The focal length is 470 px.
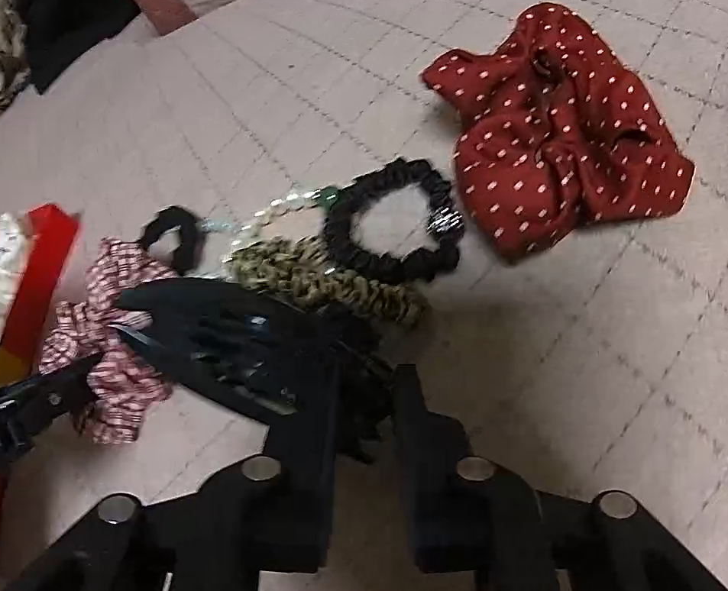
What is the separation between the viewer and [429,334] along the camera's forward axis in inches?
6.08

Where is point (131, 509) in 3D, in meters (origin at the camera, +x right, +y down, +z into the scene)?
(-0.039, 0.037, 0.066)

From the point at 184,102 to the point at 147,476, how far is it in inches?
10.23

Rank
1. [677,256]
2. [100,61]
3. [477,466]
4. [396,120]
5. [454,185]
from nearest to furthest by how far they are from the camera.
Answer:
[477,466] → [677,256] → [454,185] → [396,120] → [100,61]

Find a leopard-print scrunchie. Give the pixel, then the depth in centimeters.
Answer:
[329, 290], 13.7 centimeters

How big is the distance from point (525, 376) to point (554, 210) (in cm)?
5.1

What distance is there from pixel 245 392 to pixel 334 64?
19.1 cm

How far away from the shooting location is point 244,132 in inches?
9.90

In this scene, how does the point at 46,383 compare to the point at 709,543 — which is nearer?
the point at 709,543

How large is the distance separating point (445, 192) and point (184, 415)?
13.9 centimetres

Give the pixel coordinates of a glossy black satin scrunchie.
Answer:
(394, 221)

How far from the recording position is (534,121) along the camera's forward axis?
0.144 m

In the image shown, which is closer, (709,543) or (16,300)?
(709,543)

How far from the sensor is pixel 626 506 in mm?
67

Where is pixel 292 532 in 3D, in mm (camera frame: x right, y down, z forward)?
(-12, 39, 70)

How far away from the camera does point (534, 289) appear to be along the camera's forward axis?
14.4 cm

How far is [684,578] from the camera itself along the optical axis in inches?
1.93

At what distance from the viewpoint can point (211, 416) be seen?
17.7 centimetres

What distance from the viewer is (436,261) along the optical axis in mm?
157
